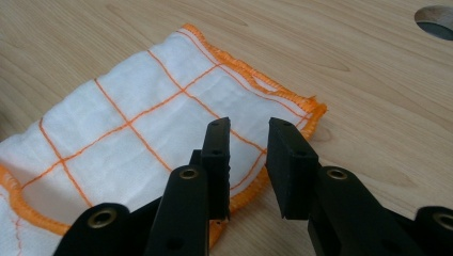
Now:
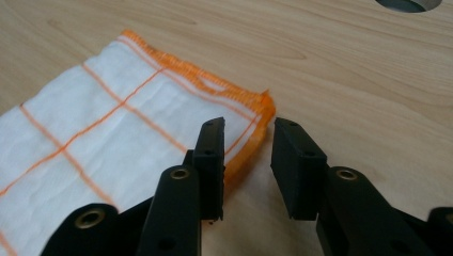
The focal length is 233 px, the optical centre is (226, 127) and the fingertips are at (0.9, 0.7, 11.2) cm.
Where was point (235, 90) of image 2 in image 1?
[286, 92]
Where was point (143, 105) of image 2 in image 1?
[203, 94]
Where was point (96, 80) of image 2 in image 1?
[161, 66]
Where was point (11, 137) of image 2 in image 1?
[88, 106]
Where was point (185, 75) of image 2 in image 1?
[240, 72]
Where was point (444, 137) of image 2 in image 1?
out of view
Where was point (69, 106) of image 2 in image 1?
[137, 86]
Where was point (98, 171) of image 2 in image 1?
[164, 146]
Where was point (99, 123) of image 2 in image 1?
[162, 105]
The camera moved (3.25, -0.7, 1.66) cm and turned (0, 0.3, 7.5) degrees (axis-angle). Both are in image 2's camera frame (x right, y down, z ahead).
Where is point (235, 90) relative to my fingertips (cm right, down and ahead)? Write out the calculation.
Same point in image 1: (286, 92)
Lens distortion: small
Without the rotation = (286, 92) rotated by (0, -0.3, -7.5) degrees = (280, 85)
Parallax in x = 280 - 235 = 45 px
Pixels from centre = 280 - 226 = 54 px
Depth = (focal length * move right - pixels from centre * move ahead) / parallax = (233 * 3.25 - 54 * 1.66) / 45 = (757.25 - 89.64) / 45 = 667.61 / 45 = 14.8 cm
Right of the camera = (x - centre x) * depth / focal length = (235 - 226) * 14.8 / 233 = 0.6 cm
Down from the camera = (y - centre y) * depth / focal length = (90 - 127) * 14.8 / 233 = -2.4 cm
From the fingertips = (right, down, depth) - fingertips = (0.6, -2.4, 14.8) - (0.9, 0.7, 11.2) = (-0.3, -3.1, 3.6) cm
Between the fingers? no
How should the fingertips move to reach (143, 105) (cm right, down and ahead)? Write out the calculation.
Same point in image 1: (203, 94)
Lens distortion: small
Without the rotation = (203, 94) rotated by (0, -0.3, -7.5) degrees = (198, 97)
Parallax in x = 198 - 143 = 55 px
Pixels from centre = 198 - 226 = -28 px
Depth = (focal length * move right - pixels from centre * move ahead) / parallax = (233 * 3.25 - (-28) * 1.66) / 55 = (757.25 - (-46.48)) / 55 = 803.73 / 55 = 14.6 cm
Right of the camera = (x - centre x) * depth / focal length = (143 - 226) * 14.6 / 233 = -5.2 cm
Down from the camera = (y - centre y) * depth / focal length = (105 - 127) * 14.6 / 233 = -1.4 cm
From the fingertips = (right, down, depth) - fingertips = (-5.2, -1.4, 14.6) - (0.9, 0.7, 11.2) = (-6.1, -2.1, 3.4) cm
Between the fingers? no
